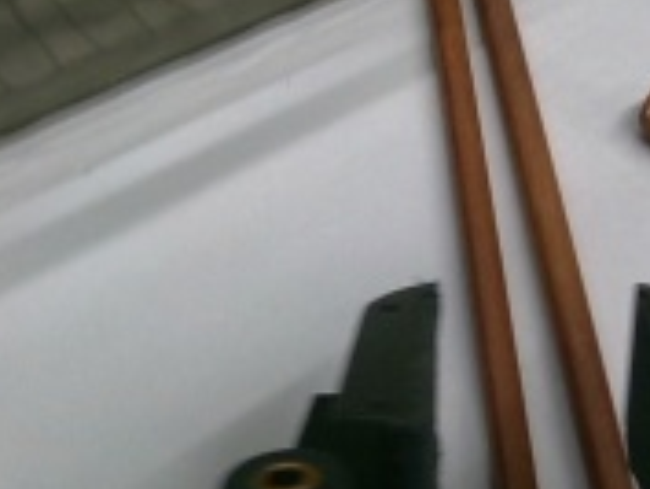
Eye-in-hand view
Query: From where this photo was taken, how far away is point (306,292)? Answer in a sentence.
Result: In camera coordinates, point (306,292) has a depth of 148 millimetres.
Query: Is point (49,104) nearer the camera than point (582,365) is? Return a boolean.
Result: false
Query: Distance from camera: which is greater, point (453,68) or point (526,417)? Answer in a sentence.
Result: In this photo, of point (453,68) and point (526,417), the more distant one is point (453,68).
Query: If I'm looking through this camera, how far away is point (372,446)? Answer in a sentence.
Result: The estimated depth of point (372,446) from the camera is 73 millimetres.
Query: Distance of point (306,292) relative to point (526,417)? Answer in a sentence.
Result: From point (526,417) to point (306,292) it is 46 millimetres.
